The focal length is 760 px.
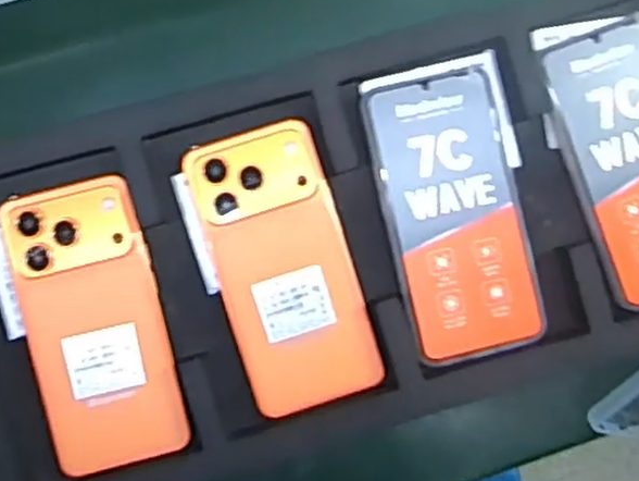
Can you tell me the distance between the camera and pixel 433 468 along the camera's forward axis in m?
0.517

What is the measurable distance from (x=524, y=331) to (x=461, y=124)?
5.02 inches

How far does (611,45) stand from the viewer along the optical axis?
1.473 ft

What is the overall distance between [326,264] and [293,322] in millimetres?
39

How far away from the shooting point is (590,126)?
1.484 feet

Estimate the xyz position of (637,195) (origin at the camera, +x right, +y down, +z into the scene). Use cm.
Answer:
(19.1, -2.7, 45.7)

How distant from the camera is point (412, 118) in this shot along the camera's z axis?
44.5 cm

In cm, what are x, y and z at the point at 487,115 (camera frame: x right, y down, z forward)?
(9.9, -7.3, 44.6)

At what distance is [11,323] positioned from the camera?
45.0 cm

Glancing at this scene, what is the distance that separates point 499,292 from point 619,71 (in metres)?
0.151

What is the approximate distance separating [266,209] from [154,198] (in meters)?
0.065

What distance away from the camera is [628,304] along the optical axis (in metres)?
0.457

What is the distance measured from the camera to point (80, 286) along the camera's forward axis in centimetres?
44.4

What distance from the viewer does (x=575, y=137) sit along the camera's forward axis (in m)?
0.454

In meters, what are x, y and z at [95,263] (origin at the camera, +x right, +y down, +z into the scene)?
(-0.129, 0.013, 0.443)

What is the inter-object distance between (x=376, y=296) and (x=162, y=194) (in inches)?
5.50

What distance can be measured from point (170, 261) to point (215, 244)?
29 mm

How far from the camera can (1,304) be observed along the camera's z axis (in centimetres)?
45.2
